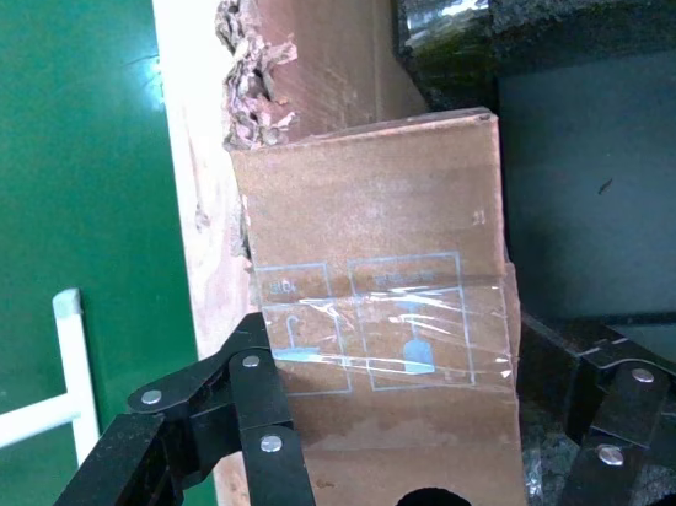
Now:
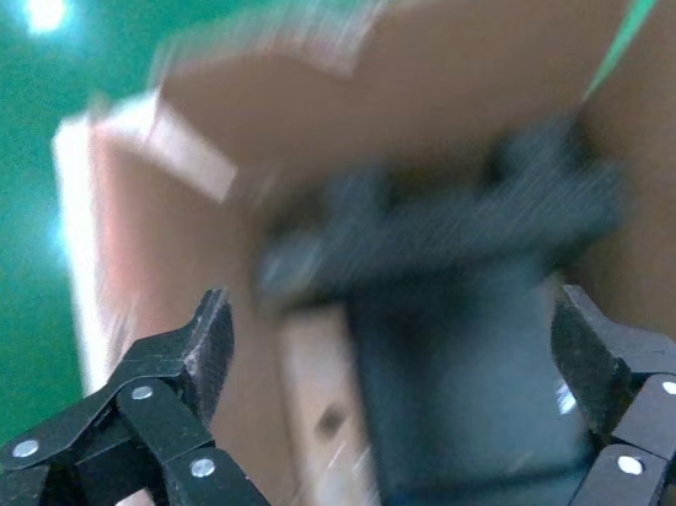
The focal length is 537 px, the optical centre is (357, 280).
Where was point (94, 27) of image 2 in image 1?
out of view
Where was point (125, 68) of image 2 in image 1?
out of view
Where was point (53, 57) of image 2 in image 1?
out of view
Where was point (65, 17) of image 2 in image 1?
out of view
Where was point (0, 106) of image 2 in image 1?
out of view
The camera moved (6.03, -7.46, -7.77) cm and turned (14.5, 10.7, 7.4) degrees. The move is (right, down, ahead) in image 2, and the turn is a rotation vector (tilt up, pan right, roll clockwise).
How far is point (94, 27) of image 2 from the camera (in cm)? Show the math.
In image 1: out of view, so can't triangulate
Depth by eye ≈ 51.4 cm
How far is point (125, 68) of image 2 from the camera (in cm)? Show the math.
In image 1: out of view, so can't triangulate
Depth by eye ≈ 50.8 cm
